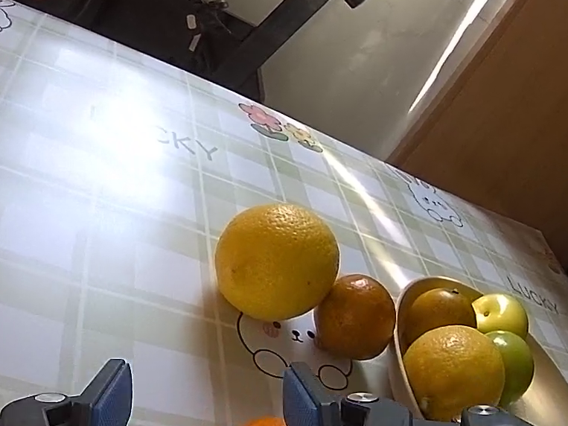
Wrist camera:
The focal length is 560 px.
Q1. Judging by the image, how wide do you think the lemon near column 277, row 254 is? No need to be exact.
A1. 2 in

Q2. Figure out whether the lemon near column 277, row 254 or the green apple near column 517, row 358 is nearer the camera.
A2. the lemon

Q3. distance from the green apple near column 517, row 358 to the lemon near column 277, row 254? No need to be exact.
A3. 6 in

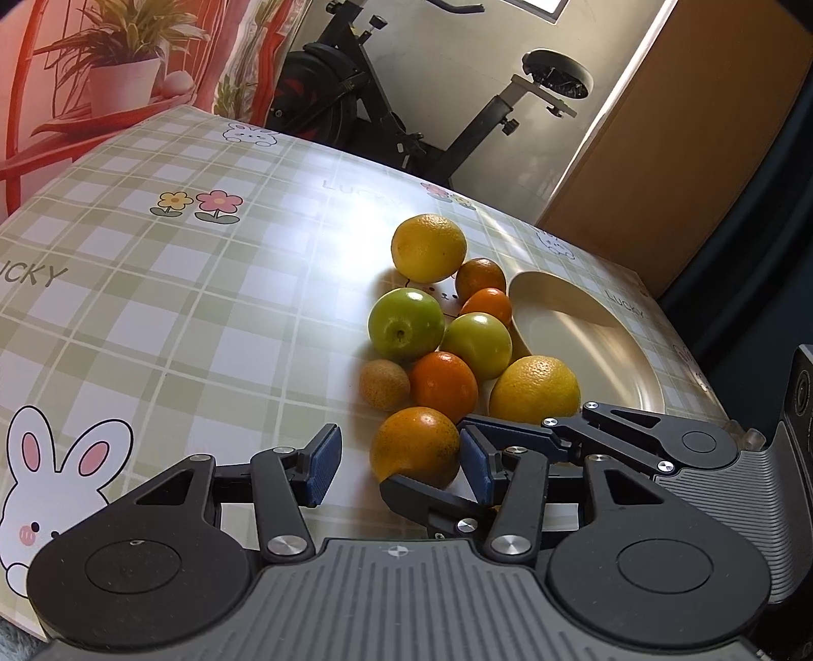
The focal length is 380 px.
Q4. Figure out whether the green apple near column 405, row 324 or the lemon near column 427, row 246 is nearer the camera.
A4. the green apple

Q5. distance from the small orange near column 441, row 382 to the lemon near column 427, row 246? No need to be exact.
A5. 4 in

